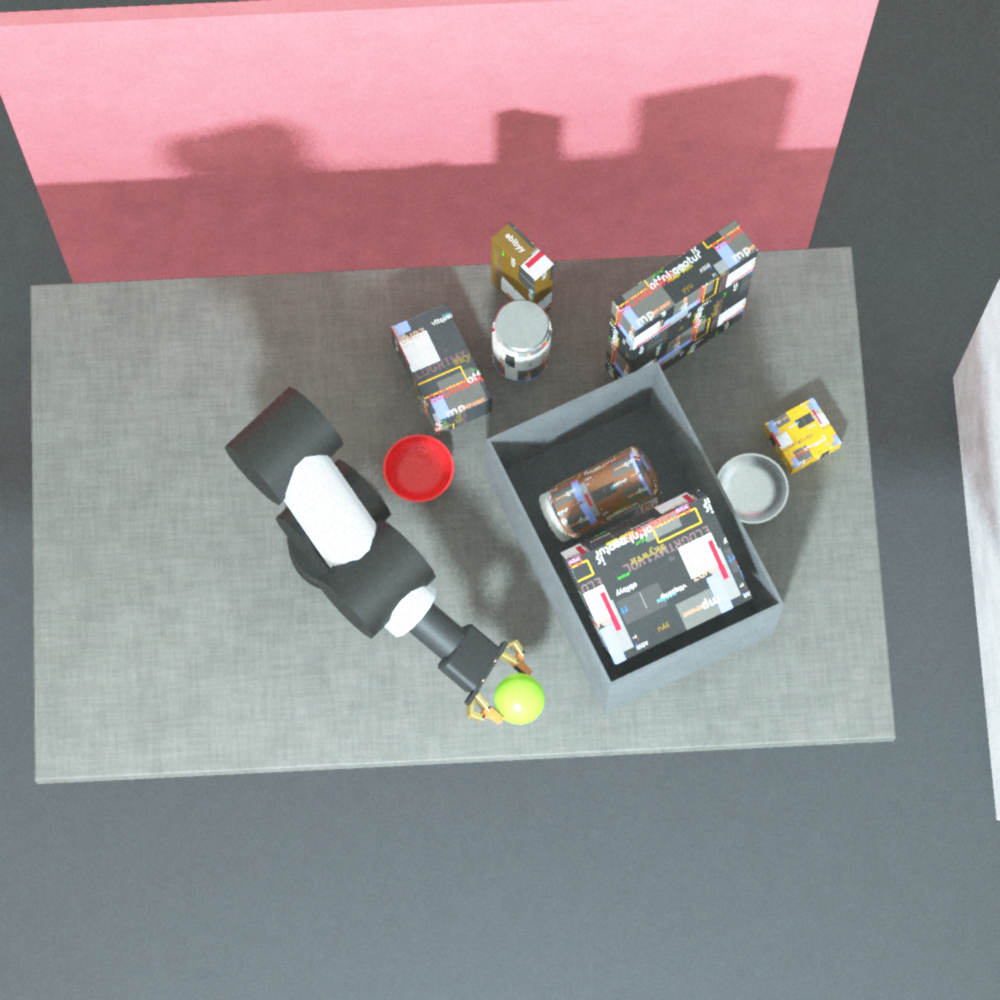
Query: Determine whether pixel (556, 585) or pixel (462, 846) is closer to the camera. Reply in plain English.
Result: Pixel (556, 585), I think.
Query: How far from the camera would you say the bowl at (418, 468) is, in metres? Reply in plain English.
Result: The camera is 4.20 metres from the bowl at (418, 468).
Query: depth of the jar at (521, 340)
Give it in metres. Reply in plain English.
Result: The camera is 4.12 metres from the jar at (521, 340).
